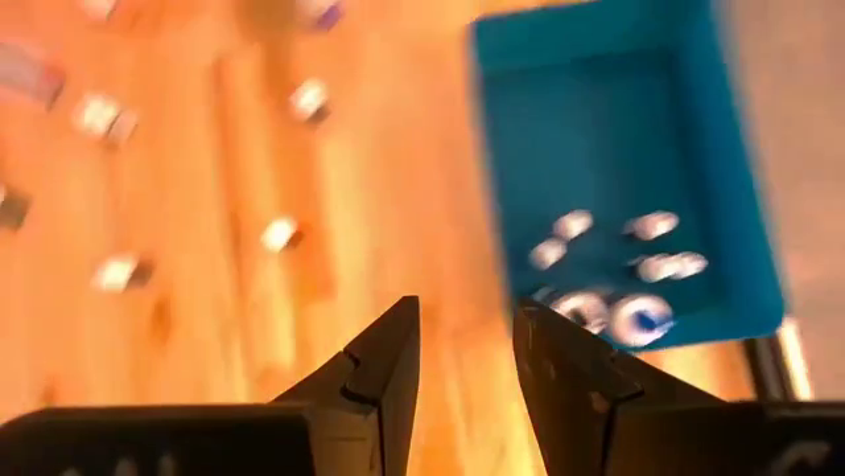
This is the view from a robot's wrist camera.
[request] From the jaws, how far left or right is the blue tray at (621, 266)? (in cm) A rough figure will do.
[reply] Right 15 centimeters.
[request] How much reach is still needed along the approach axis to get level with the blue tray? (in cm) A rough figure will do.
[reply] 22 centimeters.
